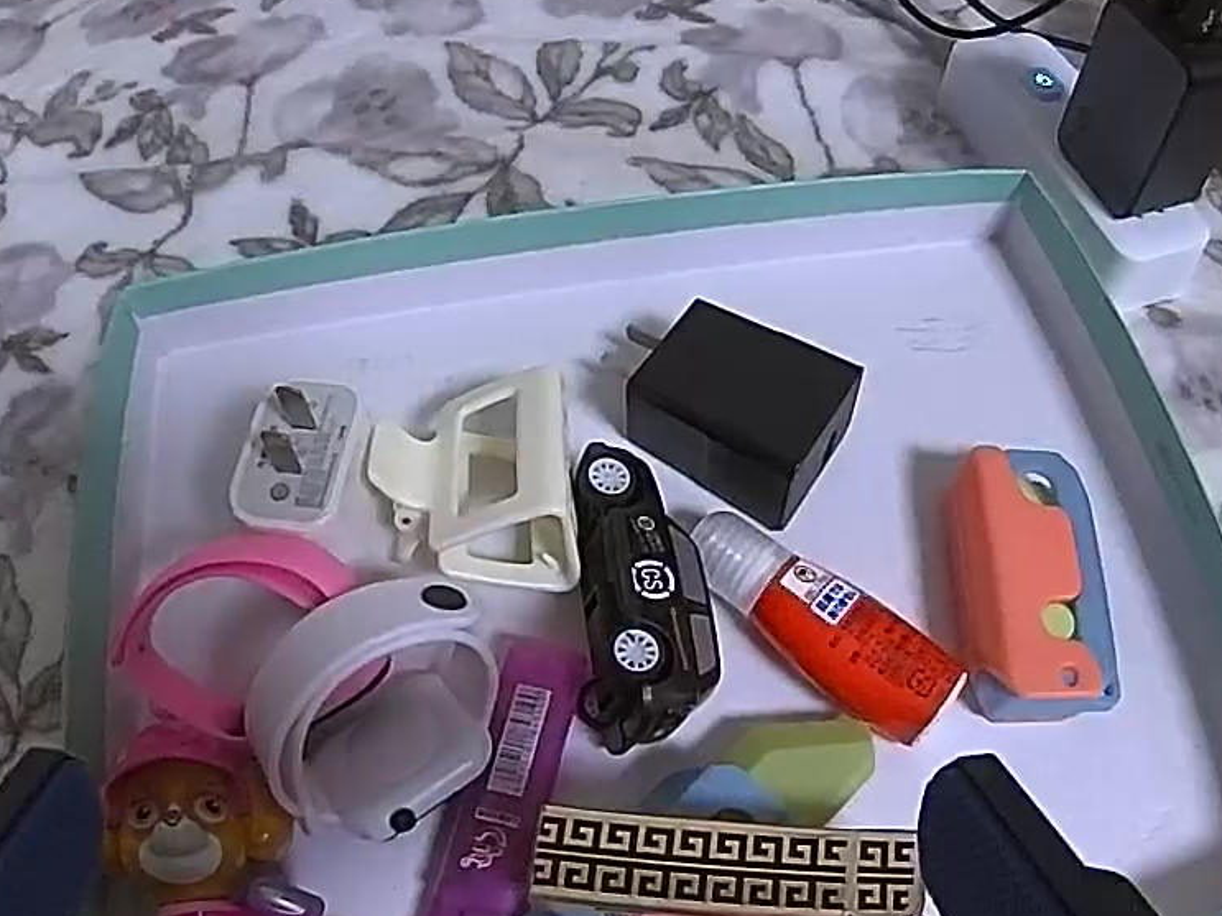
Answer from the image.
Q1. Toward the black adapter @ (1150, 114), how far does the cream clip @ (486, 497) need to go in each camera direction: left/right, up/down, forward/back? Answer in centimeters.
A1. Right: 19.6 centimetres, up: 11.2 centimetres, forward: 0.5 centimetres.

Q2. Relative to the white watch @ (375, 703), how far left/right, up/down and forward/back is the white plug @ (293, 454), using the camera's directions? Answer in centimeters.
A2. Left: 2.0 centimetres, up: 5.6 centimetres, forward: 0.9 centimetres.

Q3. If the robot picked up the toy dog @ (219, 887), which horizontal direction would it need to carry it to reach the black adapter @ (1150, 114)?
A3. Right.

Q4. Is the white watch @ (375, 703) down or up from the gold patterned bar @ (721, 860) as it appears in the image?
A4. Up.

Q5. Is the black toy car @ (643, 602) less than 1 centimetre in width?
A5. Nope.

